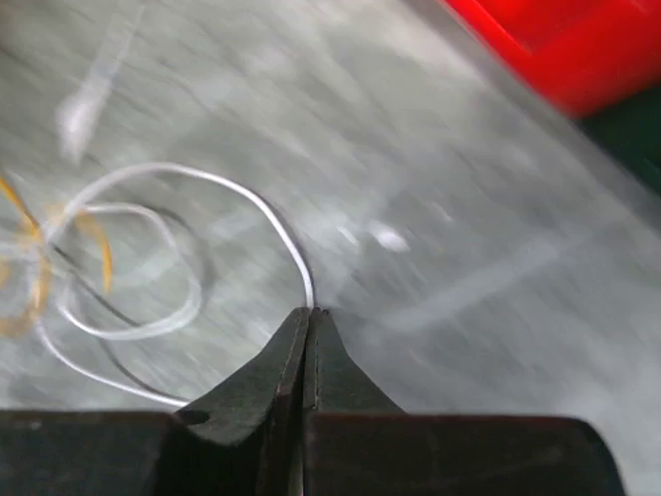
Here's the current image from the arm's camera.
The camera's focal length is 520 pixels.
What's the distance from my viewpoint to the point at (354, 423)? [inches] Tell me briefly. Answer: The depth of the point at (354, 423) is 1.3 in.
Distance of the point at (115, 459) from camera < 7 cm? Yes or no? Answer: yes
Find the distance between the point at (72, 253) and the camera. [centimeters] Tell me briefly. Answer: The depth of the point at (72, 253) is 15.3 cm.
